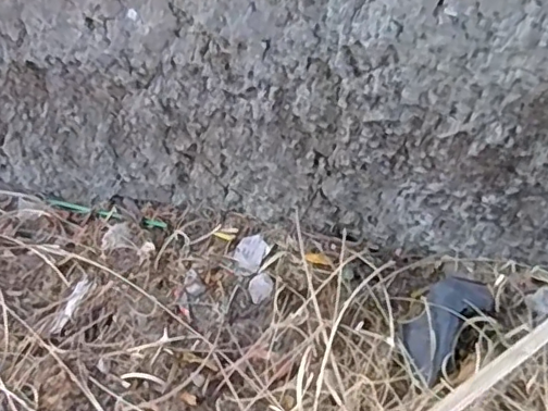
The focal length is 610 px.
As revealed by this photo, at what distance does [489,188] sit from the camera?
39.36 inches

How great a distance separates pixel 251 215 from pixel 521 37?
536 millimetres

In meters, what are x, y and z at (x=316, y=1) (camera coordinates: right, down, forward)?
(0.060, -0.286, 0.854)

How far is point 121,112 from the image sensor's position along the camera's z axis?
1044 mm

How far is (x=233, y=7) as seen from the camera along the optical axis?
886 mm

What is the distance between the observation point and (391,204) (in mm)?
1053

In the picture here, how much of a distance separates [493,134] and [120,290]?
2.176 feet

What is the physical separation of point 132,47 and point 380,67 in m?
0.39

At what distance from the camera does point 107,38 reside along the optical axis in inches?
37.40

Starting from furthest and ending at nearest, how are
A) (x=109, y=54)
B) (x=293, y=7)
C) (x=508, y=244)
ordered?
(x=508, y=244) → (x=109, y=54) → (x=293, y=7)

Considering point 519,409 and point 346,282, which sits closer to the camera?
point 519,409

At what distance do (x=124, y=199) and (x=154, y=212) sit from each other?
0.07 m

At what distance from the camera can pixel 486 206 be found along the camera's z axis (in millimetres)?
1021

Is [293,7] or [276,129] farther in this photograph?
[276,129]

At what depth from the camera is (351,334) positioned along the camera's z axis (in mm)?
990

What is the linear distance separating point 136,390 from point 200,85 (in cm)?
49.3

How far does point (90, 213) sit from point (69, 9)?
390mm

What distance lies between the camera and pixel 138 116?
1042 millimetres

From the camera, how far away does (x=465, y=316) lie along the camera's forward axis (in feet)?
3.12

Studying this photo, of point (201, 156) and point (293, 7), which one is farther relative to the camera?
point (201, 156)

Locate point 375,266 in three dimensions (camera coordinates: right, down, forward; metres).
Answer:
(0.177, 0.107, 1.061)

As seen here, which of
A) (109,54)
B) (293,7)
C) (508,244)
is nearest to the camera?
(293,7)

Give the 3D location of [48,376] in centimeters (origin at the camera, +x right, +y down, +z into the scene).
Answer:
(-35.3, 26.8, 94.6)
